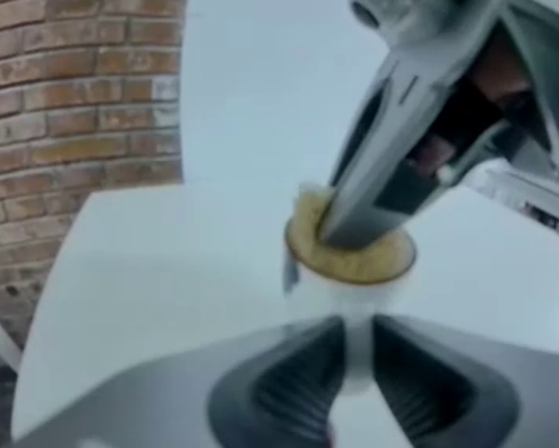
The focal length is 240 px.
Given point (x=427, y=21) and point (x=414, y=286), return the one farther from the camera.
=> point (x=414, y=286)
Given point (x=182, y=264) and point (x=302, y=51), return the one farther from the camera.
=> point (x=302, y=51)
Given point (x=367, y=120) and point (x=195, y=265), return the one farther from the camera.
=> point (x=195, y=265)
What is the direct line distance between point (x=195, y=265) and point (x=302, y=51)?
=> around 0.357 m
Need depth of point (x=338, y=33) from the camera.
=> around 0.334 m
